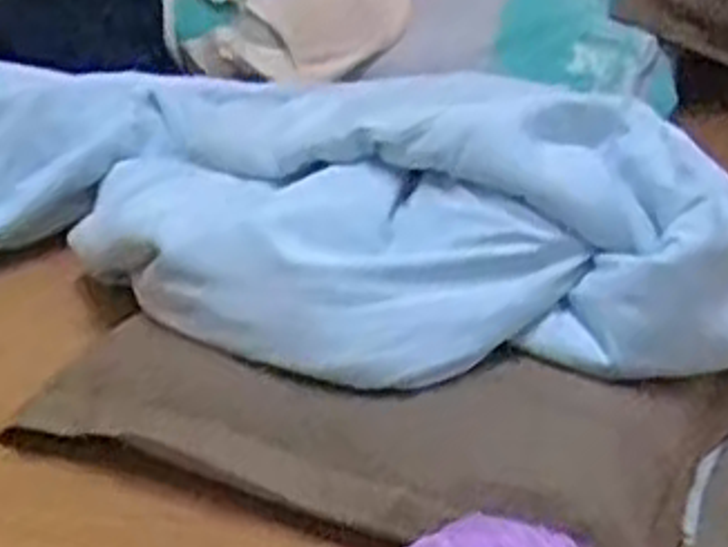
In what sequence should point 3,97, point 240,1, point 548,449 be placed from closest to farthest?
point 548,449 < point 3,97 < point 240,1

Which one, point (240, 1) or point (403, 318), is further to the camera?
point (240, 1)

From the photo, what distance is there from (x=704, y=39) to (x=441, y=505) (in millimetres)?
883

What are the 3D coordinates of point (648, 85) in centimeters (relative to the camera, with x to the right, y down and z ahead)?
(32.7, -21.6, 140.4)

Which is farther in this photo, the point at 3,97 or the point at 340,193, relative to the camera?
the point at 3,97

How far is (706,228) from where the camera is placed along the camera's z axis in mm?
865

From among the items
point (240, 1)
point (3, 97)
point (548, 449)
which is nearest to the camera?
point (548, 449)

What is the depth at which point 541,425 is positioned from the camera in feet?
2.719

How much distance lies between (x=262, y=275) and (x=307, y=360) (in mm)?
65

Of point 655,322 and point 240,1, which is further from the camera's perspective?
point 240,1

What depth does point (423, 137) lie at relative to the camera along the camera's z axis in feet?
2.845

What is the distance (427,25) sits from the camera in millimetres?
1516

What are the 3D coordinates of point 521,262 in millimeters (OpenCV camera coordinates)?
(111, -8, 872)

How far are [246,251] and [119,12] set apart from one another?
0.673 m

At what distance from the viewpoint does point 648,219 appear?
877 millimetres

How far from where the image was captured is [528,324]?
0.863 m

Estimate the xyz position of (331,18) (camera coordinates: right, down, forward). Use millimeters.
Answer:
(-37, -306, 1515)

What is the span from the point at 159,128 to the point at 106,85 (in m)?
0.092

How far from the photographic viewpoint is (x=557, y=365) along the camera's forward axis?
852mm

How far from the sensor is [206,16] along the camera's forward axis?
1438 mm

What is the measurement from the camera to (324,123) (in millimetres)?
941

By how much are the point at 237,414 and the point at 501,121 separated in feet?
0.897

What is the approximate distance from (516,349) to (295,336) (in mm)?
153
